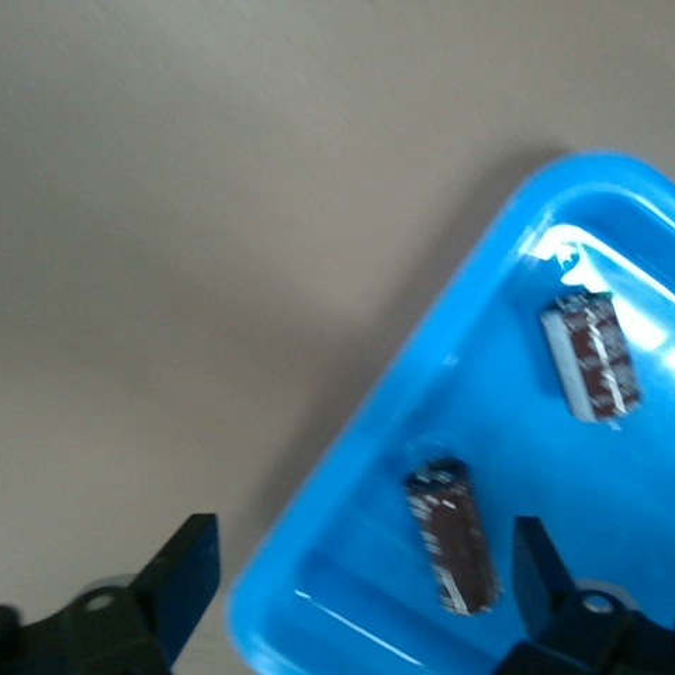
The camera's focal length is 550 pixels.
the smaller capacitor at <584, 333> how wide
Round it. 3 centimetres
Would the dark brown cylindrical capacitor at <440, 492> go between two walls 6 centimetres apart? Yep
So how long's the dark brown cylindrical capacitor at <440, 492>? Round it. 7 centimetres
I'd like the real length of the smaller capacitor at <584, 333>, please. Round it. 5 centimetres
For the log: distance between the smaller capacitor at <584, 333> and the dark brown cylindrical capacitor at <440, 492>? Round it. 8 centimetres
